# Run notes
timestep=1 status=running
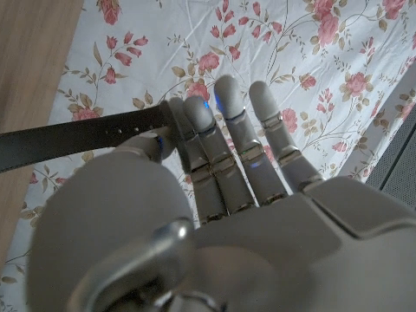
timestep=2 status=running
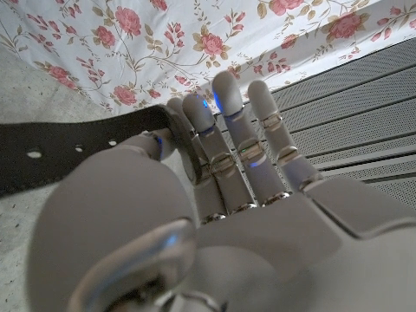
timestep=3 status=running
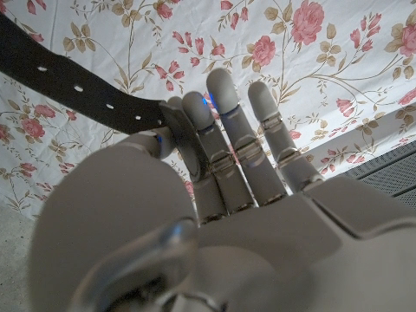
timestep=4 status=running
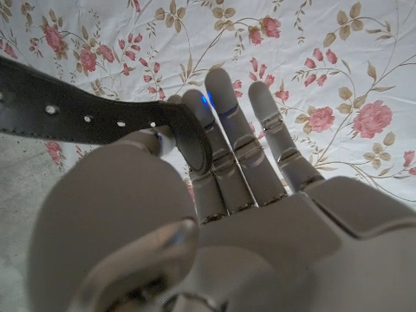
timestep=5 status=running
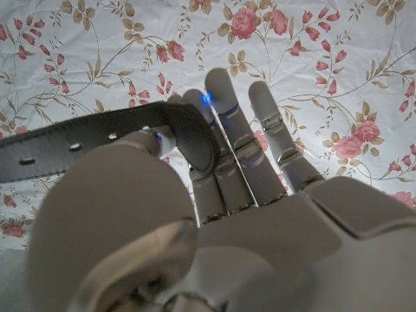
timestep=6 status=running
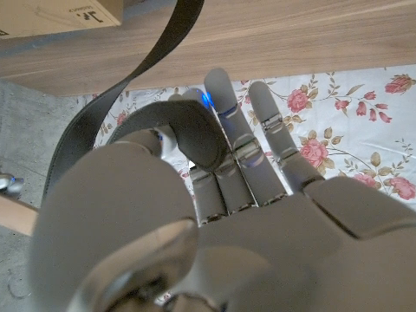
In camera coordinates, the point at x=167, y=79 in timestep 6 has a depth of 54.4 centimeters.
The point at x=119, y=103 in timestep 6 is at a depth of 72.5 centimeters.
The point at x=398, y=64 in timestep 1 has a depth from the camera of 49.0 centimeters.
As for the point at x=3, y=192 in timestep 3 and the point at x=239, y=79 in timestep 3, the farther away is the point at x=3, y=192 in timestep 3.
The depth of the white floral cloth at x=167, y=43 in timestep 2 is 53.9 centimeters.
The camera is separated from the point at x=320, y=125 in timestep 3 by 45.1 centimeters.
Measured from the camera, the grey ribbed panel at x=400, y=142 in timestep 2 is 92.0 centimeters away.
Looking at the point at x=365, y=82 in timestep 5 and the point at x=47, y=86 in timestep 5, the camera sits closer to the point at x=365, y=82 in timestep 5.
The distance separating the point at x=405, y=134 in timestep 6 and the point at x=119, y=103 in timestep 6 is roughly 80.5 centimeters.
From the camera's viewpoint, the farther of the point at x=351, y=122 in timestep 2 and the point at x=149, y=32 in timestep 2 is the point at x=351, y=122 in timestep 2.
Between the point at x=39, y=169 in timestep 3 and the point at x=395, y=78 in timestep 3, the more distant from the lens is the point at x=39, y=169 in timestep 3.
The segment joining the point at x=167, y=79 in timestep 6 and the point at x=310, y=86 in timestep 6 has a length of 36.8 centimeters.
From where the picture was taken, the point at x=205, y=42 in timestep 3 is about 38.9 centimeters away.
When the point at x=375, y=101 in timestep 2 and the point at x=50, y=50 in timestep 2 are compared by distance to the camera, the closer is the point at x=50, y=50 in timestep 2.
